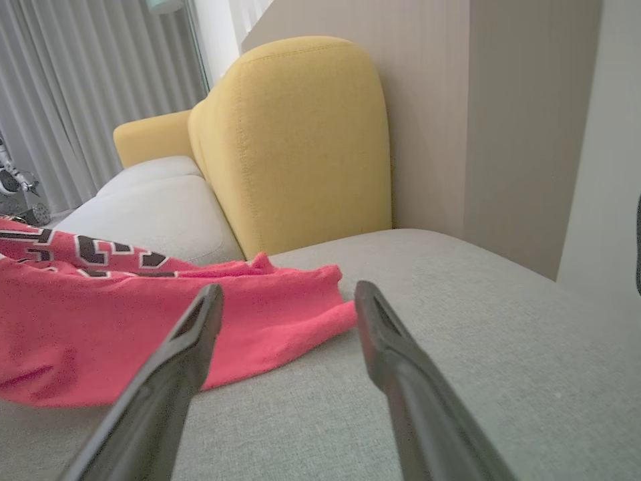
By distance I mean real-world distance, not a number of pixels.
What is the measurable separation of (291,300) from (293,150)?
34.3 cm

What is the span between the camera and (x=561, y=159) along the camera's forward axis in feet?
1.97

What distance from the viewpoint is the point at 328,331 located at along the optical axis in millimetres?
271

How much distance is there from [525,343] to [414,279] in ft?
0.41

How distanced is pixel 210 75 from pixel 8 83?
1853 millimetres

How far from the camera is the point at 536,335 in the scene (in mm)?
272

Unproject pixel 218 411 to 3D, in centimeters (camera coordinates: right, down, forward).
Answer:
(-7.3, 12.3, 22.1)

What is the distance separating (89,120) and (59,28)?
0.79 m

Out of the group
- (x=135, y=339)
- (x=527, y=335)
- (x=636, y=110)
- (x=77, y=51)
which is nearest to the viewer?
(x=135, y=339)

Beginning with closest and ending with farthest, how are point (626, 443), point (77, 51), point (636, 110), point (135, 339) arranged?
point (626, 443), point (135, 339), point (636, 110), point (77, 51)

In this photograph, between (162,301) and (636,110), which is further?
(636,110)

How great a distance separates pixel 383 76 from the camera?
0.66 metres

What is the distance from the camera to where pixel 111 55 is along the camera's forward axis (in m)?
2.97

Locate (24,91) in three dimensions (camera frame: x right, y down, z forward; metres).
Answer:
(-2.698, -1.376, 2.765)

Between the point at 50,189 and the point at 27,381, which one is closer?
the point at 27,381

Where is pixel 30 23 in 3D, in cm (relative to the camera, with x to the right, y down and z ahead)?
(-253.7, -192.9, 267.0)

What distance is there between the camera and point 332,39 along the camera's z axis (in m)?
0.59

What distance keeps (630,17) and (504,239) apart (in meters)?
0.35

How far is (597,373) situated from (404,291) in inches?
6.21

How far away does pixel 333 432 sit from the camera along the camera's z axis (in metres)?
0.20

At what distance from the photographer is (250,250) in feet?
2.19

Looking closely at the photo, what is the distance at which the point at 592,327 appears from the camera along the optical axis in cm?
27.8

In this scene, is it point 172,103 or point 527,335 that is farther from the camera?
point 172,103
